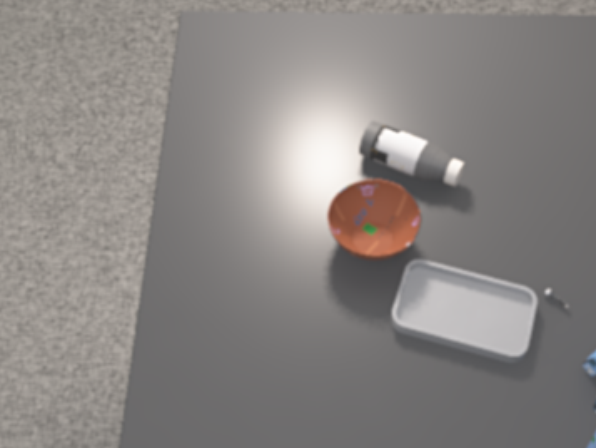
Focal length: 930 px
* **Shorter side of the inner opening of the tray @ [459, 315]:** 8.0 cm
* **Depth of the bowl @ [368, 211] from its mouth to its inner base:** 4.2 cm
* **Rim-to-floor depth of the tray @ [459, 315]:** 1.0 cm
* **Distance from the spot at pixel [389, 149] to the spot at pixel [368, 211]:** 8.1 cm
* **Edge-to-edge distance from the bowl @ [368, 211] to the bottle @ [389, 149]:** 4.5 cm
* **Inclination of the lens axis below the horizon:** 54°
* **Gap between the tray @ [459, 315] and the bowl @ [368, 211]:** 1.6 cm
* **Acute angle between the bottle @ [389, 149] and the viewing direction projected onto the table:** 60°
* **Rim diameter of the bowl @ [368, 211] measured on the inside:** 10.2 cm
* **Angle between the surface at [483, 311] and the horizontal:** 0°
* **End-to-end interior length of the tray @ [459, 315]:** 13.9 cm
